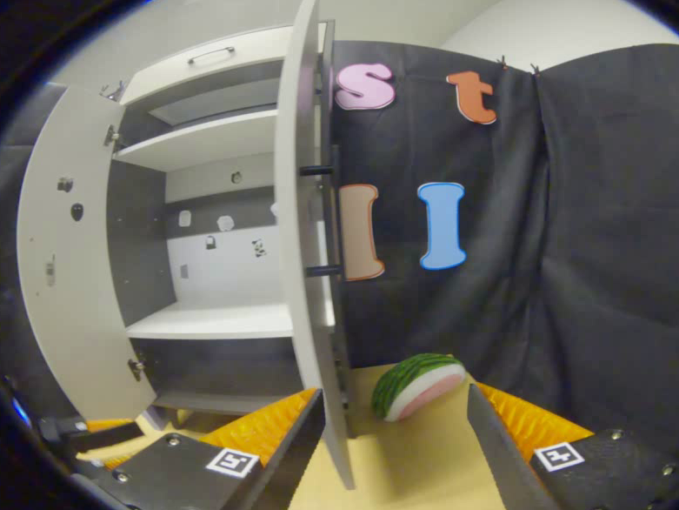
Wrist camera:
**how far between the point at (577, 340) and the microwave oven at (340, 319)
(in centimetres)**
Not in this picture.

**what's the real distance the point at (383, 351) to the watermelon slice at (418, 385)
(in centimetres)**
27.7

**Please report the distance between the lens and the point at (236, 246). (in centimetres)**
79.0

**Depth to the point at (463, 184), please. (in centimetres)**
86.9

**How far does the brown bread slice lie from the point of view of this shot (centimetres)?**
Can't see any brown bread slice.

